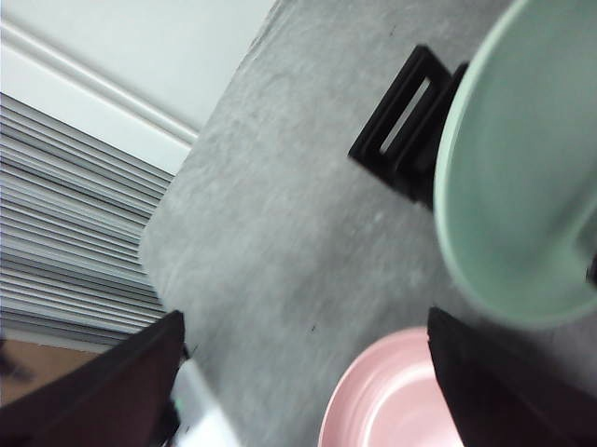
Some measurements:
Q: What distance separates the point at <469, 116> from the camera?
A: The camera sees the point at <469, 116> at a depth of 7.8 in.
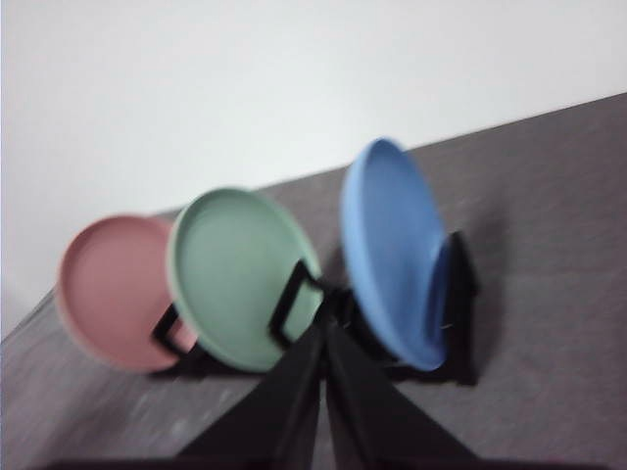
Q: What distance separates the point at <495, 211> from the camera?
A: The camera sees the point at <495, 211> at a depth of 21.4 in.
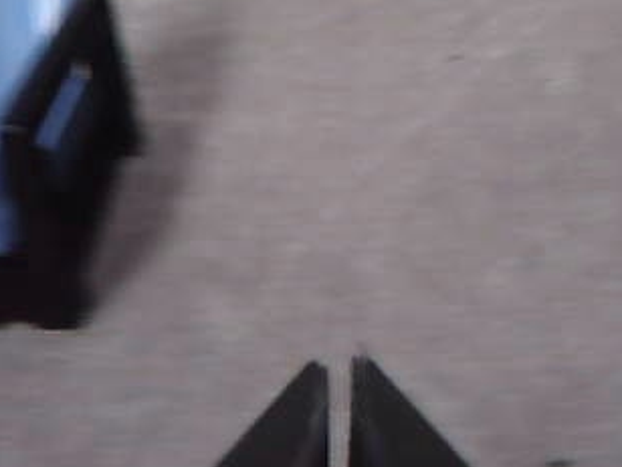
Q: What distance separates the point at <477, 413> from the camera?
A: The camera sees the point at <477, 413> at a depth of 10.6 in.
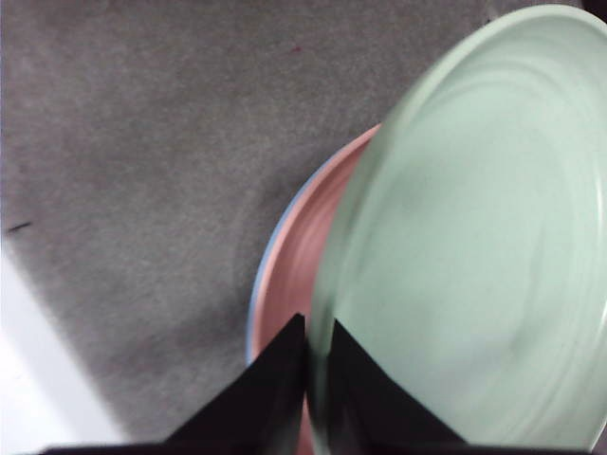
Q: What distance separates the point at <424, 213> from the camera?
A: The camera sees the point at <424, 213> at a depth of 5.2 in.
